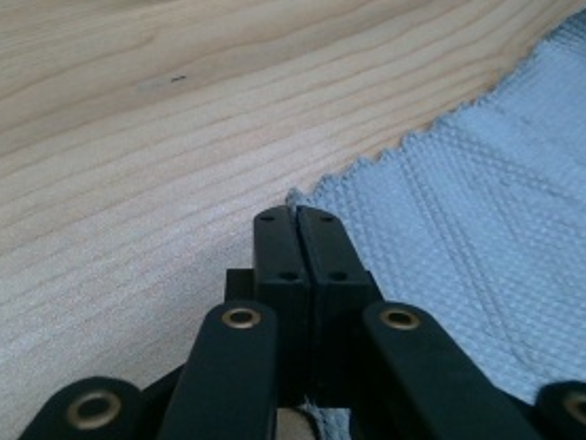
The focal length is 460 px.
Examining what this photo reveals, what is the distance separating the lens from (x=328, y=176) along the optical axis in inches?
5.51

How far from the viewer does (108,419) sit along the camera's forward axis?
54 millimetres

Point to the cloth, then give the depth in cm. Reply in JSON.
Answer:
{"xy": [542, 208], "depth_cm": 14.2}

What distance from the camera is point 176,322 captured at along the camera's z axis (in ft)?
0.348

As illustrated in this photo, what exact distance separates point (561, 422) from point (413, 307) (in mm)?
24

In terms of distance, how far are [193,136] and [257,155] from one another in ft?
0.065

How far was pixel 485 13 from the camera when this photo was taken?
0.706 ft

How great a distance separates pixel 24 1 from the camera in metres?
0.149

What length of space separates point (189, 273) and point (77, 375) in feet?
0.112

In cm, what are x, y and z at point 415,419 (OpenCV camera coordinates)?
(1.5, 2.4, 5.8)

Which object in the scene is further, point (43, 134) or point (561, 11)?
point (561, 11)

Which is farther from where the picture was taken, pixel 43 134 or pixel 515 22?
pixel 515 22

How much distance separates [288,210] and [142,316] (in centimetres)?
4.2

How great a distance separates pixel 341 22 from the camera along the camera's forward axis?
0.185 meters

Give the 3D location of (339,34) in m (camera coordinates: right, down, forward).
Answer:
(0.018, -0.072, 0.180)

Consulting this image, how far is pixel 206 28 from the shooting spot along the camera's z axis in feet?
0.536

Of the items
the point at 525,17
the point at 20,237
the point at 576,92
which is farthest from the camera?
the point at 525,17

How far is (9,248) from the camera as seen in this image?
0.341ft
